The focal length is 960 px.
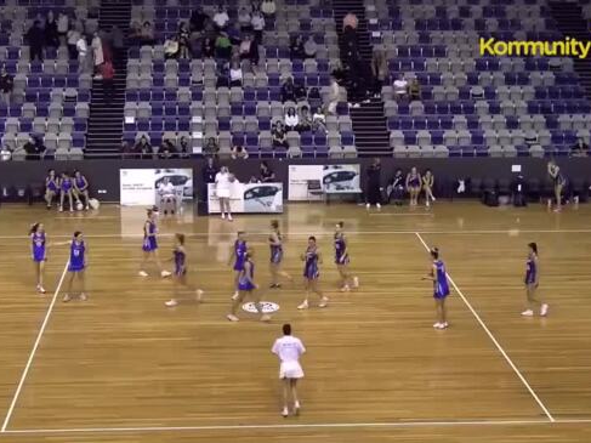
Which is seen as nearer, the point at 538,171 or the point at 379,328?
the point at 379,328

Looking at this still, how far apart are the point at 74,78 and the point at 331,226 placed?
12364mm

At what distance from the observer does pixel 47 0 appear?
3714 centimetres

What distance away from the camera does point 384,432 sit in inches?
532

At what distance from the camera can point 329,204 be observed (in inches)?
1238

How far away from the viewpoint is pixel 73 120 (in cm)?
3261

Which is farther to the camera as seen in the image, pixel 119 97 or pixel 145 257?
pixel 119 97

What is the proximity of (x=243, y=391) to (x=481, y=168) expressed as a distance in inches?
762

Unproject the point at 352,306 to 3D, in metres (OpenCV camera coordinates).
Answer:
(1.15, 1.72, 19.55)

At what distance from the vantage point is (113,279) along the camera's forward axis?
21.3m

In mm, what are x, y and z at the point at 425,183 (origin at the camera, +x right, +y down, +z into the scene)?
(4194, -1216, 31279)

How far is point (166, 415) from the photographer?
1392cm

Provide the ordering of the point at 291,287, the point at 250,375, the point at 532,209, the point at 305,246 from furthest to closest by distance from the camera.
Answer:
the point at 532,209, the point at 305,246, the point at 291,287, the point at 250,375

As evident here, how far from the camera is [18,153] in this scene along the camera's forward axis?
31.0 m

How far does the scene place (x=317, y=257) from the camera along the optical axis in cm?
1906

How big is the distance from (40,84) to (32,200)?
5119 millimetres

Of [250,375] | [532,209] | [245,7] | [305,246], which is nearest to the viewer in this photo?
[250,375]

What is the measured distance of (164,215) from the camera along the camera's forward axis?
29244mm

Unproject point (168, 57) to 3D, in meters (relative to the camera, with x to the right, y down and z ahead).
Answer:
(-4.69, -6.03, 35.30)

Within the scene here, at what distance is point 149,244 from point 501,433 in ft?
33.4

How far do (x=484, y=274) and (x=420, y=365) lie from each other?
21.3 feet

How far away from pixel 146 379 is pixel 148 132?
1830cm
